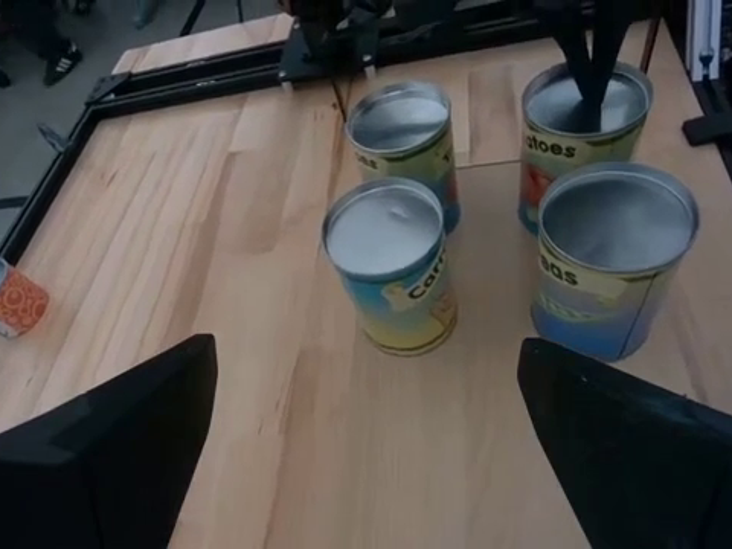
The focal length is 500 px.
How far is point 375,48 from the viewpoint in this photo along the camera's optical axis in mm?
605

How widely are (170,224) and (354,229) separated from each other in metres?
0.341

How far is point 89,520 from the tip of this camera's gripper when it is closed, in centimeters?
6.5

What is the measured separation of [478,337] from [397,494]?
0.123 meters

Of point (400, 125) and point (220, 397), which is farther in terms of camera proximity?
point (220, 397)

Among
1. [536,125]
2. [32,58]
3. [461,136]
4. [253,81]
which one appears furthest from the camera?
[32,58]

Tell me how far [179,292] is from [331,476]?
24.5 cm

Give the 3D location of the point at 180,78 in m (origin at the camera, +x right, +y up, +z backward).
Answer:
(-0.277, 0.292, -0.720)

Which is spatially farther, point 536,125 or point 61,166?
point 61,166

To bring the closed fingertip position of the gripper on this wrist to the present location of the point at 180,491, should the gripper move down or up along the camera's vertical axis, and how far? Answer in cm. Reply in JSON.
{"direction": "down", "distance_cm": 1.8}

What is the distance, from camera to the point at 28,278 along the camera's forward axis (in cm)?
55.1

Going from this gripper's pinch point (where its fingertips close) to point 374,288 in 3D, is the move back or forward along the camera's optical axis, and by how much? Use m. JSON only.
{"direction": "forward", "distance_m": 0.163}

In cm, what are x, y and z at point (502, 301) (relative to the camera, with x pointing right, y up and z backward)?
(10.2, -2.0, -37.7)

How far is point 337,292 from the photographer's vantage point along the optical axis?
433 mm

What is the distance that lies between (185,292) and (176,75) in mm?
413

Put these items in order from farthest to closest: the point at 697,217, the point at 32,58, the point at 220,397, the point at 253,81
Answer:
the point at 32,58 > the point at 253,81 > the point at 220,397 > the point at 697,217

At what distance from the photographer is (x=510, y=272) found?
0.388m

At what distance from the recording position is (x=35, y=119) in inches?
115.20

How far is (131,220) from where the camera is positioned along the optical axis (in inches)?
22.25

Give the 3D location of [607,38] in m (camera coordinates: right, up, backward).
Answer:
(0.124, 0.121, -0.261)

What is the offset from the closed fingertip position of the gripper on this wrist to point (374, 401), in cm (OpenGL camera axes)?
(0.3, -7.3, -25.1)

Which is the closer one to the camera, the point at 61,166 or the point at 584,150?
the point at 584,150

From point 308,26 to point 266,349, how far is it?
39.2 cm

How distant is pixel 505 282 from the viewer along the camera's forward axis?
38.4 centimetres

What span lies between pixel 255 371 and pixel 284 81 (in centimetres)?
39.1

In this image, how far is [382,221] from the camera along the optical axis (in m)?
0.279

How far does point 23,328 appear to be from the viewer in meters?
0.499
